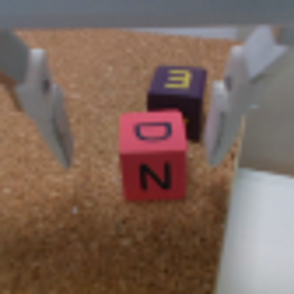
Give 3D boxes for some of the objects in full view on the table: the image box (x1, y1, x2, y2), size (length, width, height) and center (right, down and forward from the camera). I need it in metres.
1. red letter block: [119, 112, 189, 200]; [0.056, 0.036, 0.039]; [0.005, -0.001, 0.209] m

